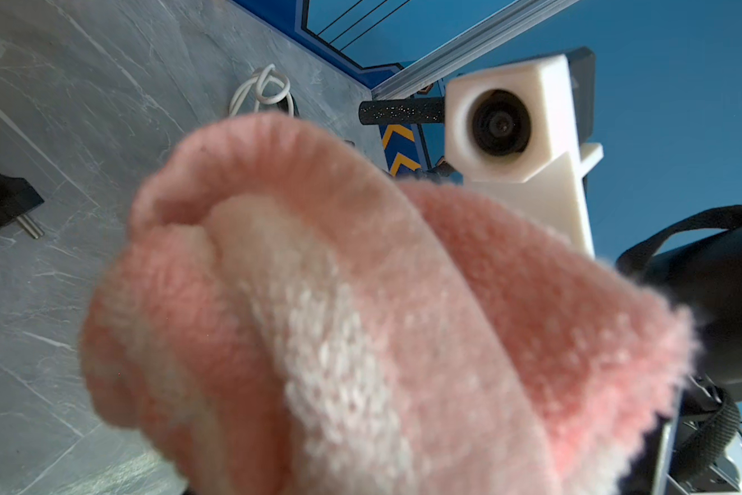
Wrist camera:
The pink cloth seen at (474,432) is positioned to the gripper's right.
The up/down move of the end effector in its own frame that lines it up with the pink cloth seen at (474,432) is 1.7 inches up.
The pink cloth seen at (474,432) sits 2.1 inches from the camera.
